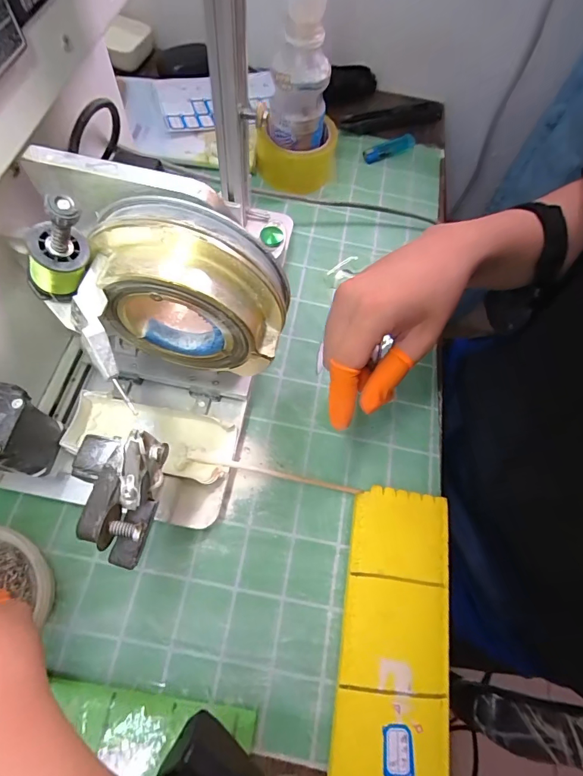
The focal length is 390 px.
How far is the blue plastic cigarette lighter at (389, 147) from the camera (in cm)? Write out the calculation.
Edges: (363, 157), (415, 140)
Physical span ≈ 7.5 cm
Apparent span = √((415 − 363)² + (157 − 140)²) = 55 px
Distance = focal length × physical span / apparent span = 390 × 7.5 / 55 = 53.2 cm
